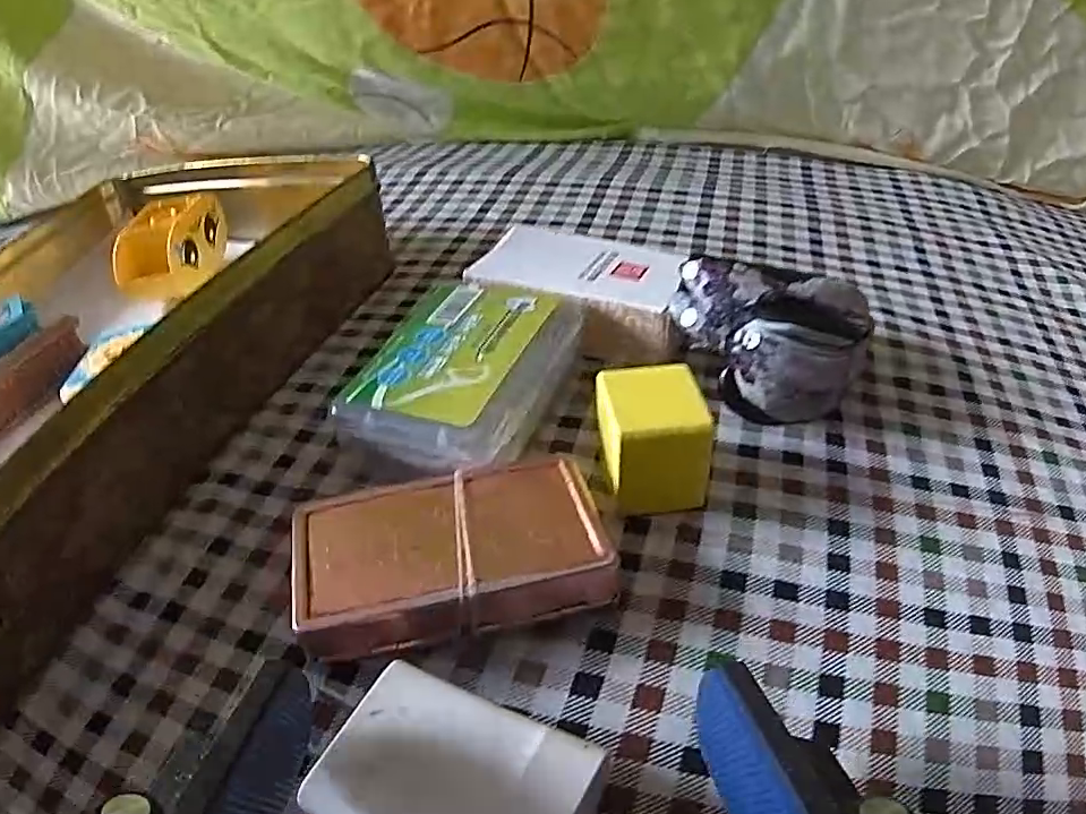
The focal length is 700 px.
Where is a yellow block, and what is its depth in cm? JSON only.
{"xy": [652, 412], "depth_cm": 16.7}
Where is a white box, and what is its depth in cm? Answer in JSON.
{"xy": [627, 284], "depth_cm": 22.3}
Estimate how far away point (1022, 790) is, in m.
0.111
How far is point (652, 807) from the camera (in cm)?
12.6
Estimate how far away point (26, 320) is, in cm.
25.3
